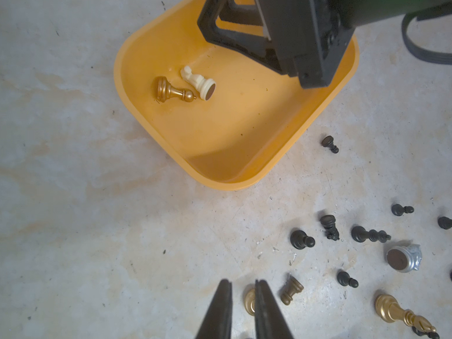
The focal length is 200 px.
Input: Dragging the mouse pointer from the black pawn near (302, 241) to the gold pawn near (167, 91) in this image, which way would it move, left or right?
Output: Left
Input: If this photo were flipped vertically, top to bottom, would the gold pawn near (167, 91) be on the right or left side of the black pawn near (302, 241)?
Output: Left
